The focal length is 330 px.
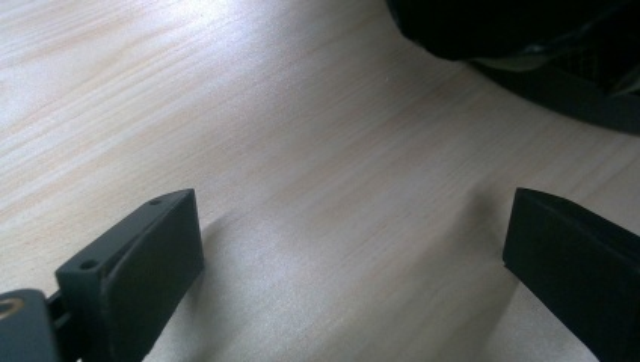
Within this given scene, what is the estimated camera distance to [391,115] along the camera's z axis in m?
0.126

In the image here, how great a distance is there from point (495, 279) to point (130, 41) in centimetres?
17.0

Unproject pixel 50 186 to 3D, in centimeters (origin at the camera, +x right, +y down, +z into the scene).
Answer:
(-9.2, 0.2, 11.1)

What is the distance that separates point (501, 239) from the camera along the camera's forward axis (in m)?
0.105

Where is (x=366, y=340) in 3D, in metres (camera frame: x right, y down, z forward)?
(0.013, 0.044, 0.091)

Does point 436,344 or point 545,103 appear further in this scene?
point 545,103

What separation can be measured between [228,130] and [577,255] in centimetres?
10.8

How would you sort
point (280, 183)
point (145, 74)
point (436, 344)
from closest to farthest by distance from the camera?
point (436, 344) → point (280, 183) → point (145, 74)

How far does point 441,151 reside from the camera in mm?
119

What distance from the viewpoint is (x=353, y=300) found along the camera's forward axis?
3.76 inches

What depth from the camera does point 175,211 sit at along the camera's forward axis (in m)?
0.075

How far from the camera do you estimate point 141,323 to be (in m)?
0.063

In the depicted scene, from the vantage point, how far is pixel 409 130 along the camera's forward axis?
12.3cm

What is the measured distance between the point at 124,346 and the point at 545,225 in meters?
0.089

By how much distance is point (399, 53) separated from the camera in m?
0.141

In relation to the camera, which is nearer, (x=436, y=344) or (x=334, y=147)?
(x=436, y=344)

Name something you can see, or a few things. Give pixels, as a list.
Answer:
- bag (529, 46)

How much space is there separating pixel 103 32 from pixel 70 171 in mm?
72
